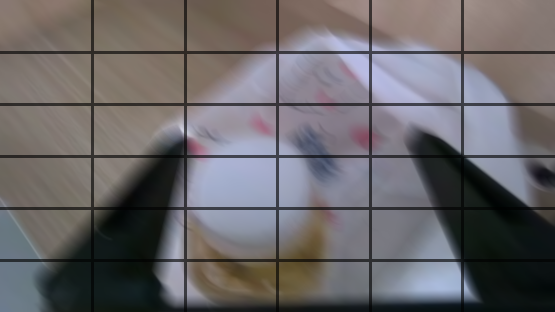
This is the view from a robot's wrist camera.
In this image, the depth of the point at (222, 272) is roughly one hundred two millimetres.
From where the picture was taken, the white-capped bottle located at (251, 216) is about seventy-seven millimetres away.
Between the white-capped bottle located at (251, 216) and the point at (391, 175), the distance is two hundred eighteen millimetres.
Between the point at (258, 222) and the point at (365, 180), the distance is two hundred eight millimetres.
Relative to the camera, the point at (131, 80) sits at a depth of three hundred thirty-one millimetres.
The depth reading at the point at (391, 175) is two hundred sixty-two millimetres.
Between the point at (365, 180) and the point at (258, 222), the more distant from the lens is the point at (365, 180).
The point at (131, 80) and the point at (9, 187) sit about one hundred fifty-nine millimetres from each other.
